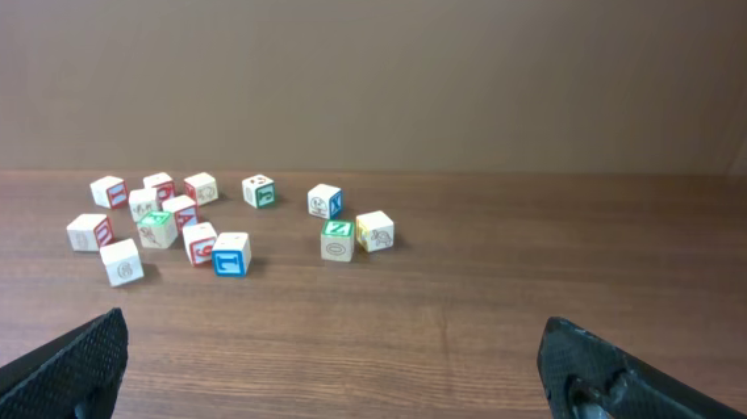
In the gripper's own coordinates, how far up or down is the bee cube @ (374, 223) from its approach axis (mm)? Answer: In the gripper frame, the vertical correction needed to align with the bee cube @ (374, 223) is 155 mm down.
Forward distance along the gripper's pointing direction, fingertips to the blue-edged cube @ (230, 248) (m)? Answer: About 0.273 m, forward only.
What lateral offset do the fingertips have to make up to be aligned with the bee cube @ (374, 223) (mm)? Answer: From here, 40 mm to the right.
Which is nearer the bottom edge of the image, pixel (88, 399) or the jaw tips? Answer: Pixel (88, 399) is closer to the bottom edge than the jaw tips.
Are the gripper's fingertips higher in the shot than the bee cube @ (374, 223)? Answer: No.
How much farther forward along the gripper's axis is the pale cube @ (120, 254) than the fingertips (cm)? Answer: About 26.4 cm, forward only.
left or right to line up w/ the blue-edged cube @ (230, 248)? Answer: Left, no doubt.
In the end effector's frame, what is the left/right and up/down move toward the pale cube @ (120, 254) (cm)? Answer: In the gripper frame, pointing the fingers straight at the pale cube @ (120, 254) calls for a shift of 20.4 cm to the left and 15.9 cm down.
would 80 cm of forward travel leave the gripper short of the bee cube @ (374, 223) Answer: No
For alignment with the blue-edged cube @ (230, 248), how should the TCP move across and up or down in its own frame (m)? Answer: Move 0.101 m to the left and 0.157 m down.
